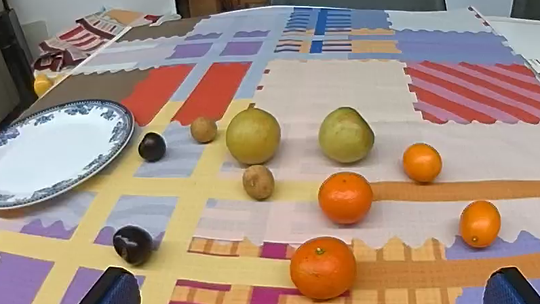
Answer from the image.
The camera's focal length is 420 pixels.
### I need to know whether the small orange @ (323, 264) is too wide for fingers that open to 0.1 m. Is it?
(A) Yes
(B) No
B

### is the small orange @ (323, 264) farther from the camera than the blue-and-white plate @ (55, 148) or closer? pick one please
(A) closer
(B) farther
A

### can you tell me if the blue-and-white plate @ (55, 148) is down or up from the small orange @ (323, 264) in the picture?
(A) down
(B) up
B

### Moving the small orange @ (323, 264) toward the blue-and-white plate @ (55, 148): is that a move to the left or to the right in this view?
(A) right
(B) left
B

